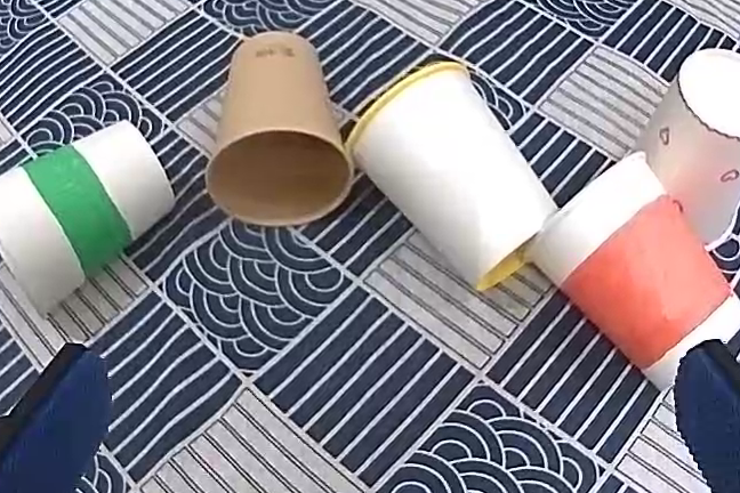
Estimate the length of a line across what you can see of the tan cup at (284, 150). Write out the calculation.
Real span ≈ 9.7 cm
Edges: (268, 225), (308, 42)
Span in the image = √((308 - 268)² + (225 - 42)²) = 187 px
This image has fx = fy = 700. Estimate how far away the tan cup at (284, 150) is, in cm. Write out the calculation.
Distance from the camera = focal length × real span / span in the image = 700 × 9.7 / 187 = 36.3 cm
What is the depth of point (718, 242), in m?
0.338
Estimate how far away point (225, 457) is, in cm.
28.2
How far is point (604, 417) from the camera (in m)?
0.289
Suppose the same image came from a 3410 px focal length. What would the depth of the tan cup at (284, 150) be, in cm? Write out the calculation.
Distance from the camera = focal length × real span / span in the image = 3410 × 9.7 / 187 = 176.9 cm
